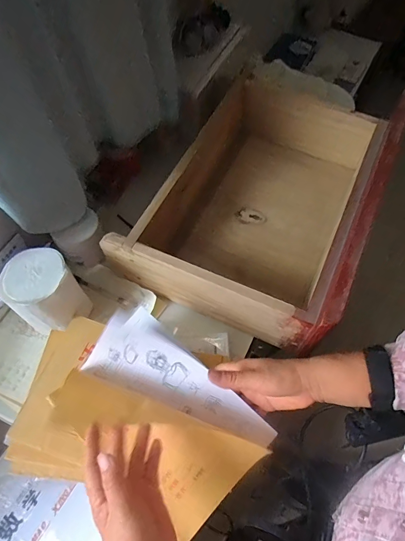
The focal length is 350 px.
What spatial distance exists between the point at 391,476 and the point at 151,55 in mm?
681

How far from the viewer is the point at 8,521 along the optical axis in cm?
51.3

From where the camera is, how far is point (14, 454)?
1.397 feet

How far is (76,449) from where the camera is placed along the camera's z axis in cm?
42.5

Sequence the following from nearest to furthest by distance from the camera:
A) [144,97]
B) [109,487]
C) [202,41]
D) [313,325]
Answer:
[109,487] < [313,325] < [144,97] < [202,41]

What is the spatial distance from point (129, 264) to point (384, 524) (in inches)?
17.44

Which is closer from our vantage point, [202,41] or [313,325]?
[313,325]

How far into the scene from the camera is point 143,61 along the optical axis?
61.8 cm

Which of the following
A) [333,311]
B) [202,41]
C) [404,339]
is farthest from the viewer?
[202,41]

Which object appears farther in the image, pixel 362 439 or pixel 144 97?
pixel 144 97

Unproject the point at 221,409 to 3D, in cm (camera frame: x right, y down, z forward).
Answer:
(2.5, 17.6, 42.3)

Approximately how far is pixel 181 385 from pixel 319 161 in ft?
1.773

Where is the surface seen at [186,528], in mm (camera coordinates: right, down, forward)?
(-19, 299, 377)

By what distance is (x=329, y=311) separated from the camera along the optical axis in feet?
1.289

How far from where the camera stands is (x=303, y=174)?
72.9 cm

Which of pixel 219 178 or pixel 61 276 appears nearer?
pixel 61 276

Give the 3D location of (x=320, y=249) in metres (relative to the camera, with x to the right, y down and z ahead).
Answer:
(0.222, -0.037, 0.649)

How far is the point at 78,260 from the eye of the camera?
1.974ft

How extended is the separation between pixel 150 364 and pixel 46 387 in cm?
14.5

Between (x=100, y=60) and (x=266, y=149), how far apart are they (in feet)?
1.090

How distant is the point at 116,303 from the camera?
593 millimetres

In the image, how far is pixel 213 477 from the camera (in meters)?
0.403

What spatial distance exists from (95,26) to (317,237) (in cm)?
49.5
